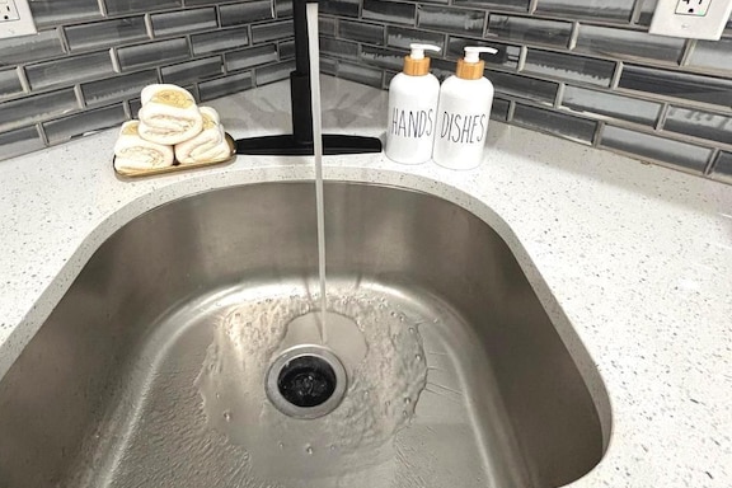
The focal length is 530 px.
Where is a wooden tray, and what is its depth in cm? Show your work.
Position in the image: (176, 167)
Edge pixels: (117, 177), (235, 153)
Span in the image = √((235 − 117)² + (177 − 153)²) = 120 px
Real span ≈ 18.6 cm
Depth = focal length × real span / span in the image = 530 × 18.6 / 120 = 82.2 cm
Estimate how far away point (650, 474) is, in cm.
44.3
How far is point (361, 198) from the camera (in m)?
0.88
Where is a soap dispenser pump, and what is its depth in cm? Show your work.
Position in the image: (464, 112)
Edge pixels: (454, 169), (475, 47)
Span in the image = √((475 − 454)² + (169 − 47)²) = 124 px
Real span ≈ 18.6 cm
Depth = focal length × real span / span in the image = 530 × 18.6 / 124 = 79.5 cm
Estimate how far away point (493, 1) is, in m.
0.92
